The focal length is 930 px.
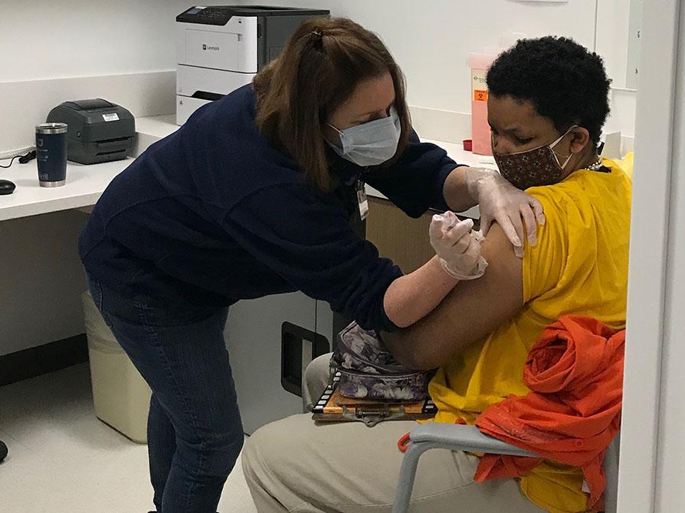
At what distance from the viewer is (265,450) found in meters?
1.66

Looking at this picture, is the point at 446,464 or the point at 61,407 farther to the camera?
the point at 61,407

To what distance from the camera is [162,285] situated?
173cm

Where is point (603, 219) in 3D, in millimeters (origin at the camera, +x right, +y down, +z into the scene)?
(411, -59, 1454)

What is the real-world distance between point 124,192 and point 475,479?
0.81m

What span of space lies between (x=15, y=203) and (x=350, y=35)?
1.34 m

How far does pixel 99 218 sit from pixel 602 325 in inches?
37.4

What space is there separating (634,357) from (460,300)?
3.33 ft

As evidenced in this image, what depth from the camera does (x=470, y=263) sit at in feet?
4.52

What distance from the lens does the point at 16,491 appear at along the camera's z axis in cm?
269

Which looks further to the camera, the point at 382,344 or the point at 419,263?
the point at 419,263

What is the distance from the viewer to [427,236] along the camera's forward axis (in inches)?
92.9

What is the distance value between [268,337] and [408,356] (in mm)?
1234

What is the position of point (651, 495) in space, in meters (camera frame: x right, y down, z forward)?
(0.15, 0.12, 0.46)

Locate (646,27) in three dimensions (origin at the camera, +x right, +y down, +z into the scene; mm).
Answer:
(137, -104, 417)

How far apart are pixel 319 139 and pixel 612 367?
58 centimetres

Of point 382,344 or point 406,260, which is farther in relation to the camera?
point 406,260

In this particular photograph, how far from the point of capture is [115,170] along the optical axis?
2938 mm

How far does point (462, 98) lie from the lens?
296 cm

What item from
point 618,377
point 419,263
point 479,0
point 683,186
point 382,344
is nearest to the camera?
point 683,186

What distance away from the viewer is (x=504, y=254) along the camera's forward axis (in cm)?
143

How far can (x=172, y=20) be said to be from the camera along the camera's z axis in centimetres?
357

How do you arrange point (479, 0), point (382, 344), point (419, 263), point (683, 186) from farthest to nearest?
point (479, 0), point (419, 263), point (382, 344), point (683, 186)
